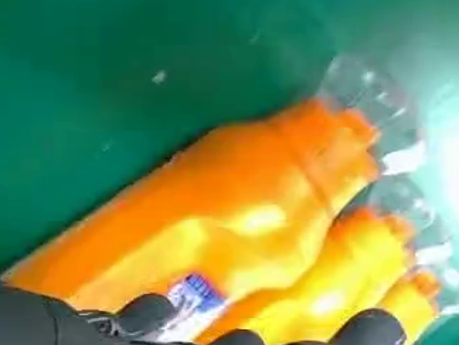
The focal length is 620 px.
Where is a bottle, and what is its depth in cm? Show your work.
Position in the image: (207, 234)
Edge pixels: (180, 152), (271, 287)
Apparent span = sqrt((271 - 180)^2 + (287 - 152)^2) = 163 px
Physical span ≈ 7.7 cm
Depth = focal length * physical span / apparent span = 620 * 7.7 / 163 = 29.3 cm
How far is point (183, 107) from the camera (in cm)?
28.1
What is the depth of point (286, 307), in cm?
34.4
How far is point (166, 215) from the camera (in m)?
0.271
